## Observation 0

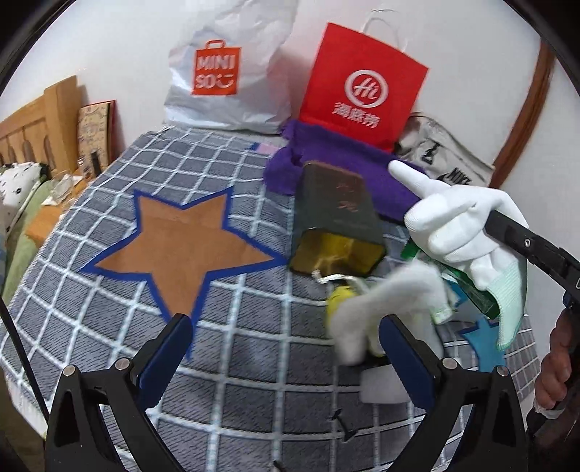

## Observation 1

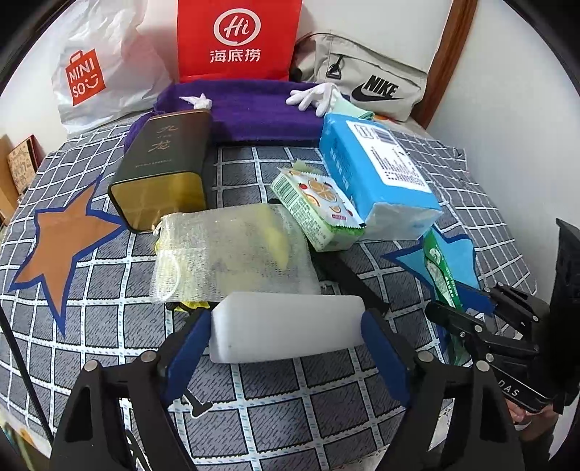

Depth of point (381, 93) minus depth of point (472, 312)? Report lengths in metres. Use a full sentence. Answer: The additional distance from the camera to point (381, 93), beyond point (472, 312), is 0.226 metres.
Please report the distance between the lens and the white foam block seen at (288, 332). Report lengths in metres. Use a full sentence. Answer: Measured from the camera, the white foam block seen at (288, 332) is 0.100 metres away.
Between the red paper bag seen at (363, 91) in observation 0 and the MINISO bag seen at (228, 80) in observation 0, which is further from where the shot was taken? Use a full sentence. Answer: Of the pair the MINISO bag seen at (228, 80) in observation 0 and the red paper bag seen at (363, 91) in observation 0, the one farther out is the red paper bag.
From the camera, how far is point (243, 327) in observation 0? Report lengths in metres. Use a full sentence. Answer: Relative to the camera, point (243, 327) in observation 0 sits at a depth of 0.165 metres.
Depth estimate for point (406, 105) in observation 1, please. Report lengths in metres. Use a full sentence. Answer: The camera is separated from point (406, 105) in observation 1 by 0.409 metres.
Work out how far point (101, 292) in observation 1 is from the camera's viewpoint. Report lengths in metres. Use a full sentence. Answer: Seen from the camera, point (101, 292) in observation 1 lies at a depth of 0.134 metres.
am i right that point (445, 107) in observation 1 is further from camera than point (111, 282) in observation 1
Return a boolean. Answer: true
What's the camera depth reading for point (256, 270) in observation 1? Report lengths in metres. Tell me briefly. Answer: Point (256, 270) in observation 1 sits 0.138 metres from the camera.
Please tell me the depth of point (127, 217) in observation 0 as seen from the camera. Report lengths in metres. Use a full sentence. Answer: The distance between the lens and point (127, 217) in observation 0 is 0.194 metres.
